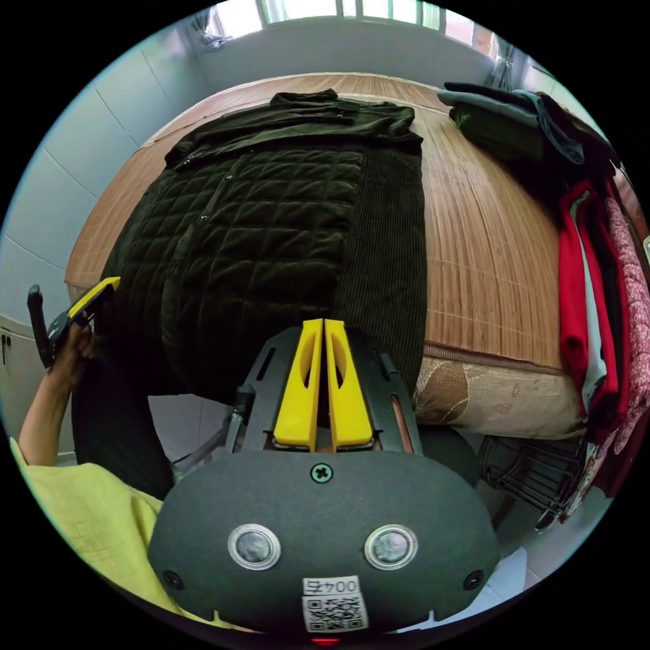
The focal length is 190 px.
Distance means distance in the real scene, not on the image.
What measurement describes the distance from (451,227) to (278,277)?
279 millimetres

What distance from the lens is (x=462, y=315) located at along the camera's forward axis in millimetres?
208

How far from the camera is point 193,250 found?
8.80 inches

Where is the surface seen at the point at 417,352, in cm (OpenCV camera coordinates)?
(10.2, 2.5, 19.4)

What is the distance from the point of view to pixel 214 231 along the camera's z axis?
23.2 cm

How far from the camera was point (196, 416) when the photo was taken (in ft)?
2.716

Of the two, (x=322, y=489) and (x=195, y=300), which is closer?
(x=322, y=489)

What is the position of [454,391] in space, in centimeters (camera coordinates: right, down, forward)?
(16.2, 7.7, 19.7)

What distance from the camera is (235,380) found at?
226 mm

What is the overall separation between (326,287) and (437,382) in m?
0.175

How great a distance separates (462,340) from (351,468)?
229mm

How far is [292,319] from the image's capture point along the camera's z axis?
8.07 inches

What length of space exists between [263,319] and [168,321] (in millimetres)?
156

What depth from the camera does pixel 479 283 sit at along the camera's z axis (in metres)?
0.215

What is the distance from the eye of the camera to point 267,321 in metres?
0.208

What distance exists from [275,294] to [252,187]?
0.212 m

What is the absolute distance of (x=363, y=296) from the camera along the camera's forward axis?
0.678 feet

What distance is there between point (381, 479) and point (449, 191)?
43.2cm

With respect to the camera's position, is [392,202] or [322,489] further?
[392,202]

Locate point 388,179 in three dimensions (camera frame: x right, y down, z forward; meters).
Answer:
(0.104, -0.251, 0.245)

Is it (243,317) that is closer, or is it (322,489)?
(322,489)
